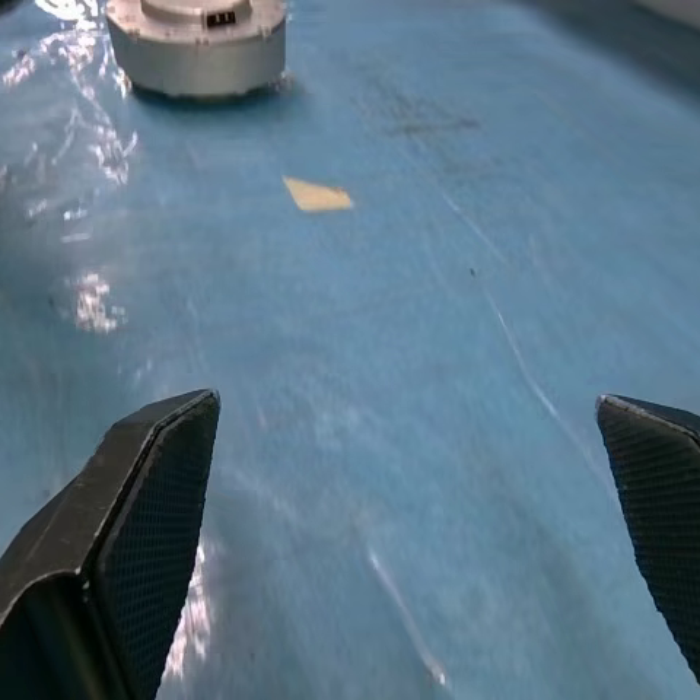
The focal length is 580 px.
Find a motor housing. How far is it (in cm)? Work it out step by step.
Location: (200, 48)
Edge pixels: (114, 49), (285, 49)
Apparent size = 285 − 114 = 171 px
Actual size ≈ 8.8 cm
Depth = focal length × actual size / apparent size = 580 × 8.8 / 171 = 29.8 cm
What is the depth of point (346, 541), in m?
0.15
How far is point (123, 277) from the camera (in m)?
0.21
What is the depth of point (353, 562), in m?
0.14
